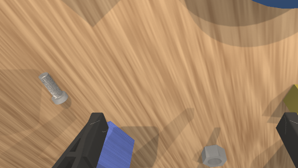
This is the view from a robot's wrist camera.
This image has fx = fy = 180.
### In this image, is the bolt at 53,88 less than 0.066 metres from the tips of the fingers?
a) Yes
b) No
b) No

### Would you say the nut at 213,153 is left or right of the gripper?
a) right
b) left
a) right

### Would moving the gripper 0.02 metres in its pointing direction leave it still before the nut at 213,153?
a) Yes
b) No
a) Yes

